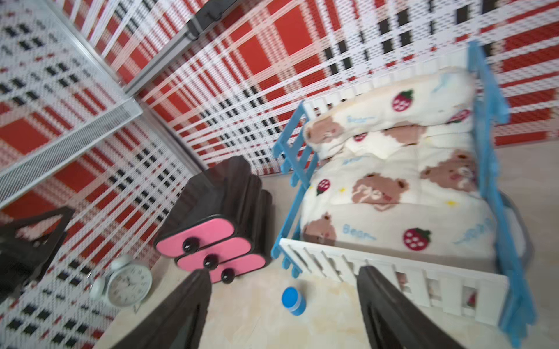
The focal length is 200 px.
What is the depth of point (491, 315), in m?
0.22
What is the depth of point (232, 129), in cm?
70.6
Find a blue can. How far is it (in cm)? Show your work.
Pixel: (293, 297)
Edge pixels: (286, 308), (301, 293)
Apparent size = √((301 − 286)² + (308 − 293)²) = 21 px
Actual size ≈ 3.4 cm
Distance = focal length × actual size / apparent size = 200 × 3.4 / 21 = 32.4 cm
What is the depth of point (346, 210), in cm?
33.9
